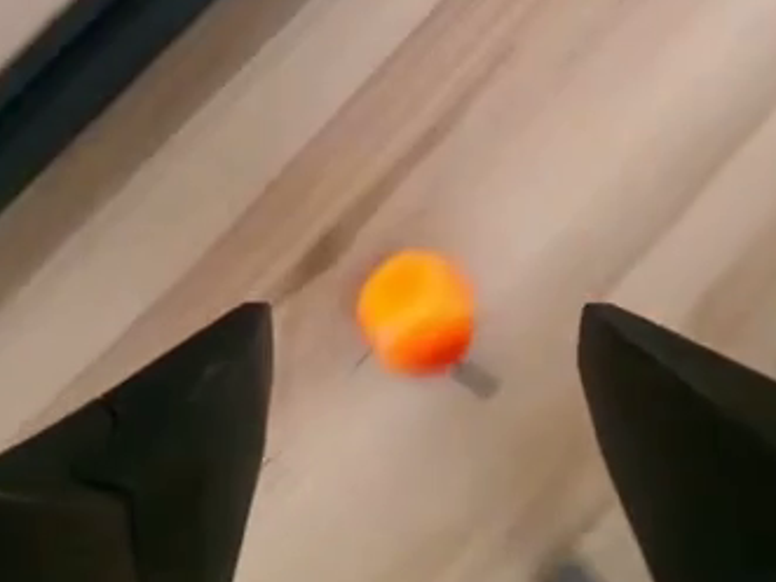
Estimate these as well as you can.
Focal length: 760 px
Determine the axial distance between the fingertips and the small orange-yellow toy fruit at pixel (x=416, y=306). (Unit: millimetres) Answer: Around 65 millimetres forward.
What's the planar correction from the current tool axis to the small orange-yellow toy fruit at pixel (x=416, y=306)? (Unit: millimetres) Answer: You'd move 2 millimetres right and 27 millimetres down.
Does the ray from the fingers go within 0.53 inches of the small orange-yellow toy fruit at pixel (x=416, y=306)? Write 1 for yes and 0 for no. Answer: 0
